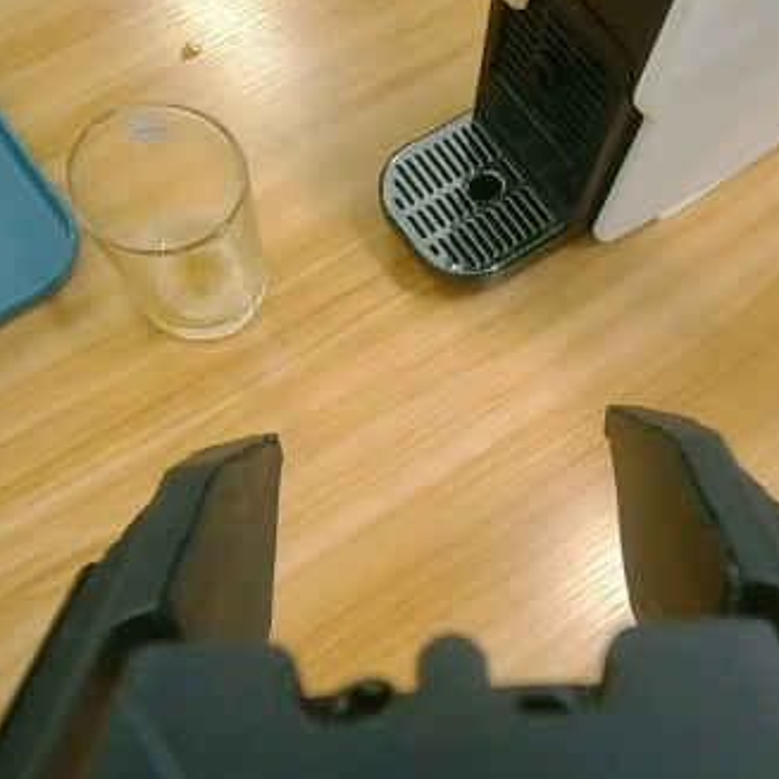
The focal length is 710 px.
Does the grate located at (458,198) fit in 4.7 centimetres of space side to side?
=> No.
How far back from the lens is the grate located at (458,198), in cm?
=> The grate located at (458,198) sits about 36.4 centimetres away.
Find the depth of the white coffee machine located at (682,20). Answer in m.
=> Roughly 0.242 metres.
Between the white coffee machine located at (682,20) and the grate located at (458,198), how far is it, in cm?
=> roughly 14.2 centimetres
